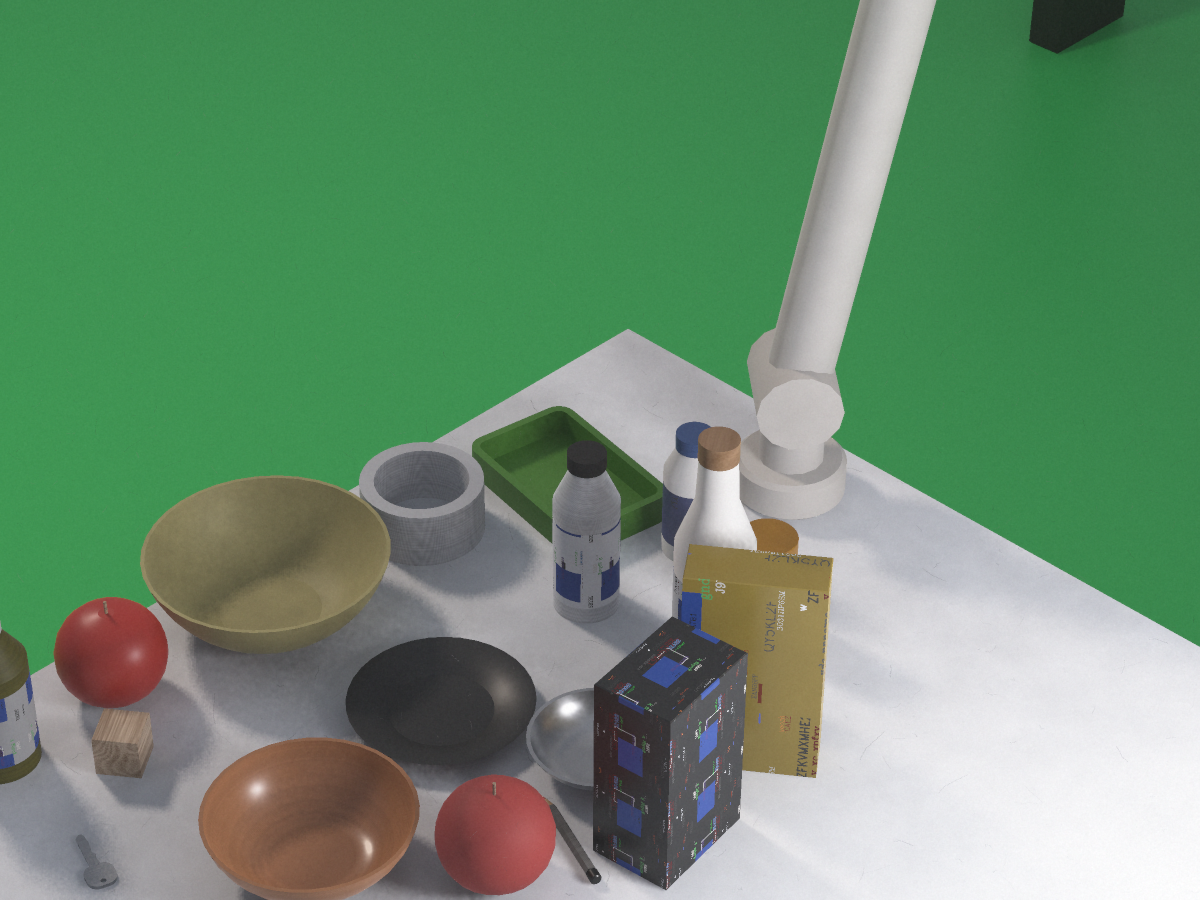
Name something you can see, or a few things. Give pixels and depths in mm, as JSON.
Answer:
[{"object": "bottle", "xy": [586, 537], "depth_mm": 2146}]

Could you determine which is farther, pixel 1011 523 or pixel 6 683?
pixel 1011 523

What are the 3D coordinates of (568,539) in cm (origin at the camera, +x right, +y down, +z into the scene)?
(-2.4, 6.8, 215.2)

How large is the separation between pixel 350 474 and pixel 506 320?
40.6 centimetres

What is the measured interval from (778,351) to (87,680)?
591 millimetres

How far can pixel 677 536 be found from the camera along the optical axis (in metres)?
2.053

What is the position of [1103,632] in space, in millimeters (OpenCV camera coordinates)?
(387, 140, 2192)

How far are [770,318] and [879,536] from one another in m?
1.747

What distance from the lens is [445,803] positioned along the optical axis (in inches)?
76.80

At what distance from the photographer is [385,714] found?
2105mm

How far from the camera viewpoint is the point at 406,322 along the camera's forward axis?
13.125 ft

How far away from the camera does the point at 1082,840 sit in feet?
6.603

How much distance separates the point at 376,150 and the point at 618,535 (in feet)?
7.527

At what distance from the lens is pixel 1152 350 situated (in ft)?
12.980

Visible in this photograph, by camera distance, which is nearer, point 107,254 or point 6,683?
point 6,683

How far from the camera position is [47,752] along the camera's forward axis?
207.8 centimetres

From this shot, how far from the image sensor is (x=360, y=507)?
2219 millimetres
